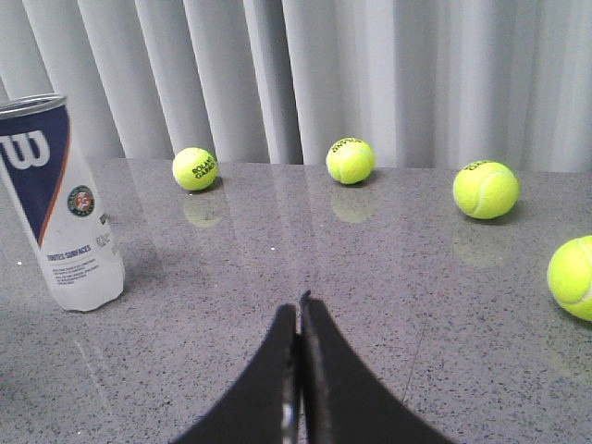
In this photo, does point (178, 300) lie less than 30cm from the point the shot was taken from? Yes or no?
no
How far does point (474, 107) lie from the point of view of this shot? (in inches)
25.4in
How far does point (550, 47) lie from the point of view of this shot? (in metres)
0.586m
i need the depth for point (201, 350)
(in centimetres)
39.7cm
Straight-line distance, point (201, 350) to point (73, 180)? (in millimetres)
192mm
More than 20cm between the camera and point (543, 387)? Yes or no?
yes
